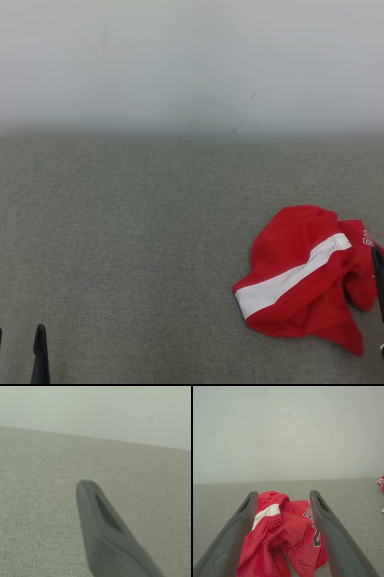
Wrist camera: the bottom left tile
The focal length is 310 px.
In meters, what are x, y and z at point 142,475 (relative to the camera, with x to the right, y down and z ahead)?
(0.055, -0.007, 0.411)

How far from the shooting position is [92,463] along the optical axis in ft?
1.350

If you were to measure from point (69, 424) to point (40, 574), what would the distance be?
1.564ft

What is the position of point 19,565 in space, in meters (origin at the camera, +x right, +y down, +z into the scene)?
(-0.059, 0.067, 0.239)

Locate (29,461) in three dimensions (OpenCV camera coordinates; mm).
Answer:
(-80, -26, 379)

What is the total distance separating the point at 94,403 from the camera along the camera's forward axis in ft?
2.182

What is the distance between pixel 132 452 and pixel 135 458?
0.024m

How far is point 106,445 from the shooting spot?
0.482m

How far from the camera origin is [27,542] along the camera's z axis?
25.9 centimetres

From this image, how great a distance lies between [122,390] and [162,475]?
0.300 m

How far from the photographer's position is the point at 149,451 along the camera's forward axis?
494 millimetres

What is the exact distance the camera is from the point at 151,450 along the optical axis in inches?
19.97

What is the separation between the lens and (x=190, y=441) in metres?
0.752

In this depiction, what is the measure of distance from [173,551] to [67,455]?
18.0 cm

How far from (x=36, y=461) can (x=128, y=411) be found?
1.183 ft

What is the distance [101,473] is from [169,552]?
0.422 ft

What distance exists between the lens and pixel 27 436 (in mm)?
450

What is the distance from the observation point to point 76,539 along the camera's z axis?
0.913 feet
